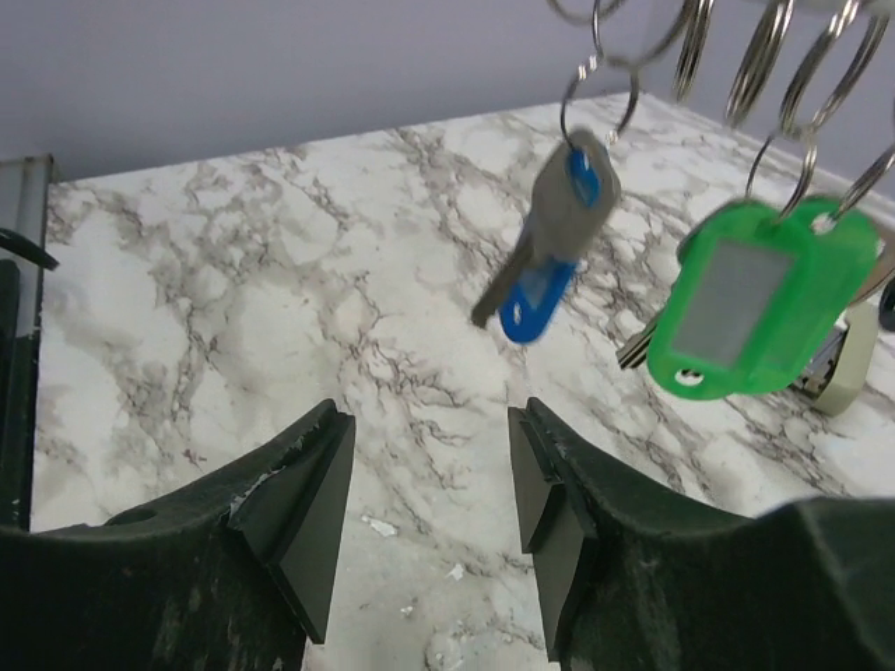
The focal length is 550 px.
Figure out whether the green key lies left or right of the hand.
Right.
